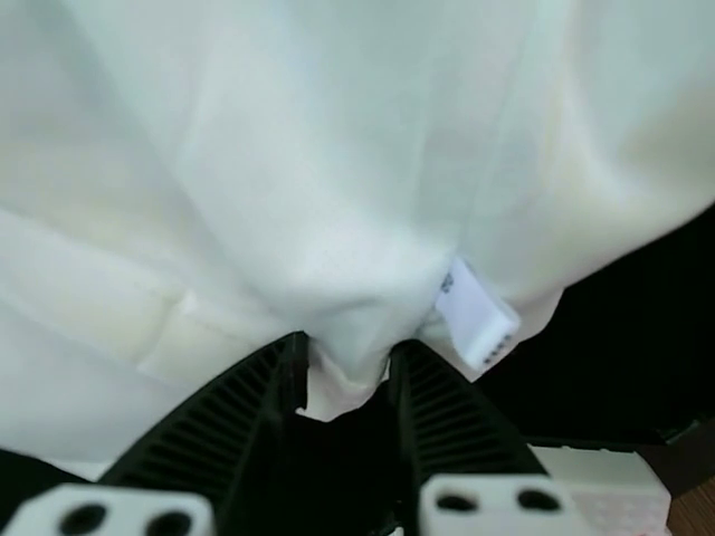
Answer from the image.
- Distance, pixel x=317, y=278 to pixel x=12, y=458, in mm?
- Approx. 116 millimetres
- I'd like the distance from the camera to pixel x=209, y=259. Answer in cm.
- Approx. 14.3 centimetres
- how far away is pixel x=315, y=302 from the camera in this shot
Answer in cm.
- Approx. 13.8 centimetres
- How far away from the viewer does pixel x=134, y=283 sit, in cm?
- Approx. 14.4 centimetres
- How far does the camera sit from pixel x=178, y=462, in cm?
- Approx. 9.2 centimetres
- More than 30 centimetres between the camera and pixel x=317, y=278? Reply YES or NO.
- NO
